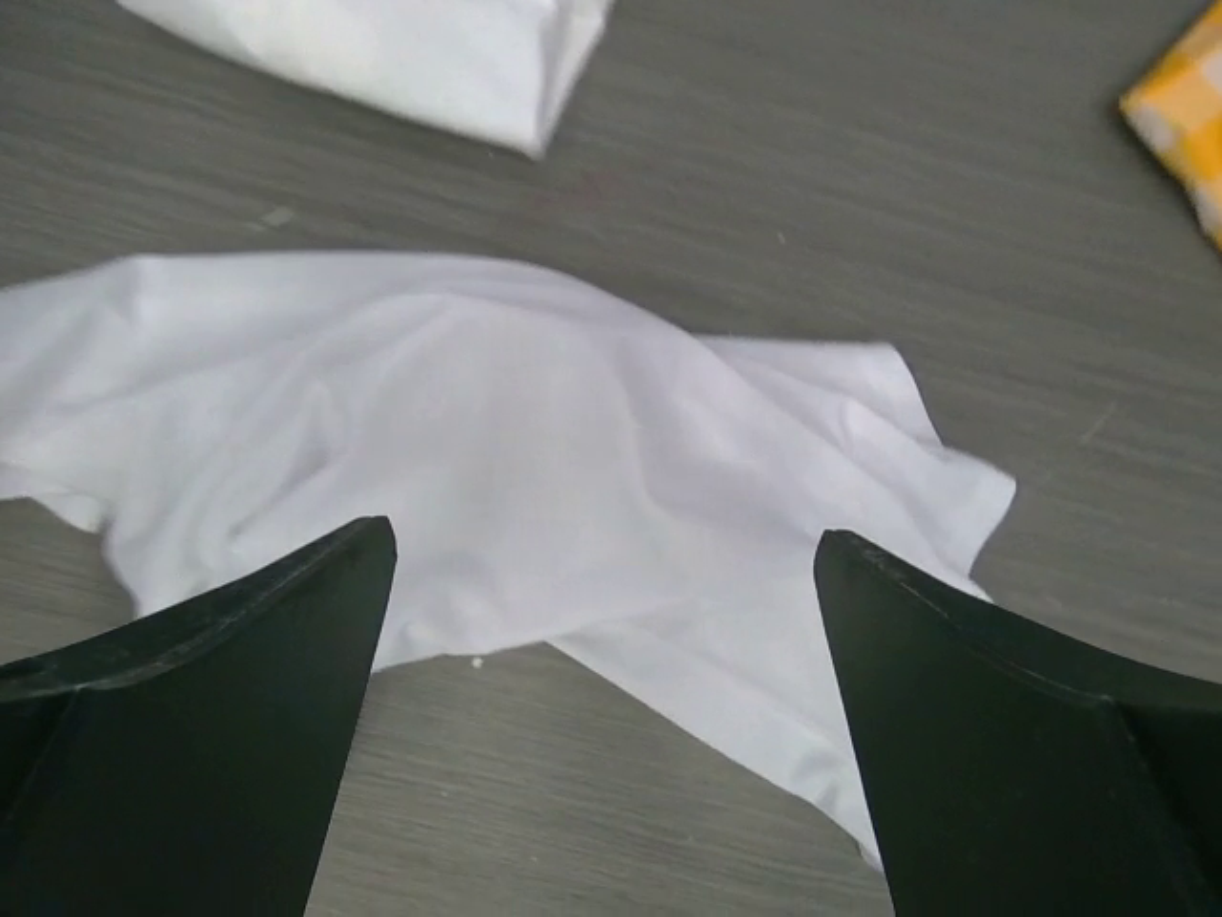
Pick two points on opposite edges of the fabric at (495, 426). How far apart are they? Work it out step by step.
Physical size ≈ 19.1 cm
Edge pixels: (420, 657), (547, 271)
Apparent size = √((547 − 420)² + (657 − 271)²) = 406 px
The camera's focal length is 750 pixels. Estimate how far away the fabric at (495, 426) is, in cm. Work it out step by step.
Distance = focal length × physical size / apparent size = 750 × 19.1 / 406 = 35.3 cm
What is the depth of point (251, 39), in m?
0.342
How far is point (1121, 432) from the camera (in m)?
0.383
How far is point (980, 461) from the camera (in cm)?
37.8
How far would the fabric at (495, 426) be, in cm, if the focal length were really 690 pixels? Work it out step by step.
Distance = focal length × physical size / apparent size = 690 × 19.1 / 406 = 32.5 cm
